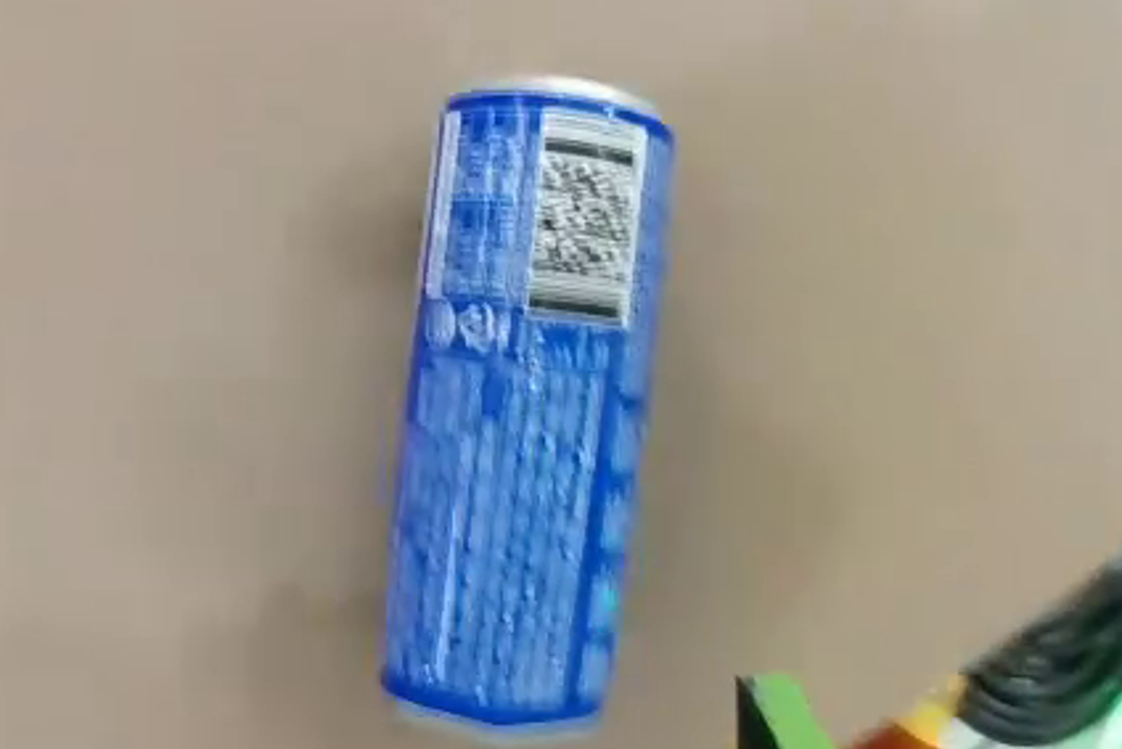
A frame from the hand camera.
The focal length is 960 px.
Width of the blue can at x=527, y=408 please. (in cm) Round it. Approximately 5 centimetres
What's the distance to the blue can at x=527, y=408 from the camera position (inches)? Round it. Approximately 7 inches
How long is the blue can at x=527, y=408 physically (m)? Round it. Approximately 0.13 metres
